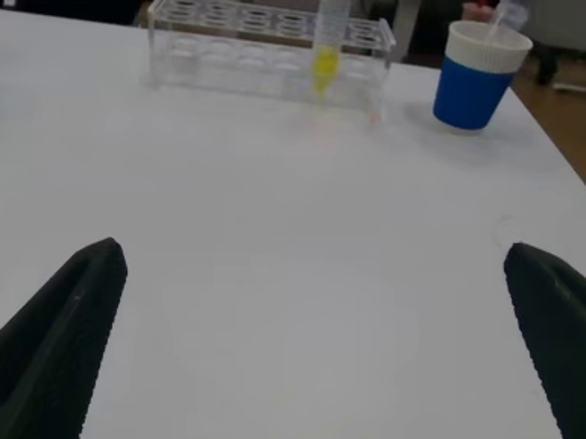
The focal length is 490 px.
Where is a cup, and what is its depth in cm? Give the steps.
Pixel: (486, 52)
Edges: (442, 70), (509, 83)
Span in the image = sqrt((509 - 442)**2 + (83 - 70)**2) = 68 px
Real span ~ 6.3 cm
Depth = focal length * real span / span in the image = 490 * 6.3 / 68 = 45.4 cm
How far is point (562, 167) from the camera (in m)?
0.480
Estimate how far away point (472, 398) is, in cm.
27.5
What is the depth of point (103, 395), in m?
0.248
